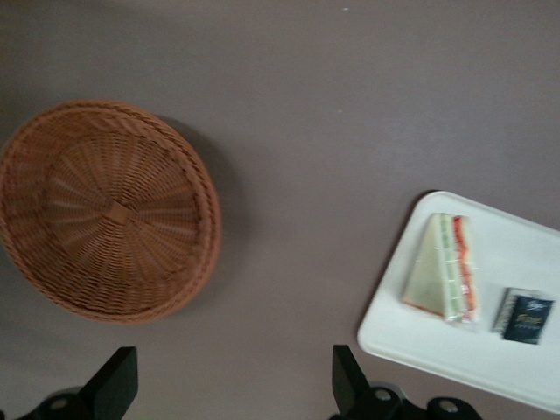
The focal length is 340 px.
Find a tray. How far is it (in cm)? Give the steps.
Location: (515, 349)
Endpoints: (455, 380), (509, 214)
Size in pixels = sqrt((509 - 455)^2 + (380 - 214)^2) = 175 px
Real size ≈ 26.9 cm
Depth = focal length * real size / size in pixels = 340 * 26.9 / 175 = 52.3 cm
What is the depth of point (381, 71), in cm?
43.1
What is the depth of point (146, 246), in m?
0.479
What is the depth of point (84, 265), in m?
0.485
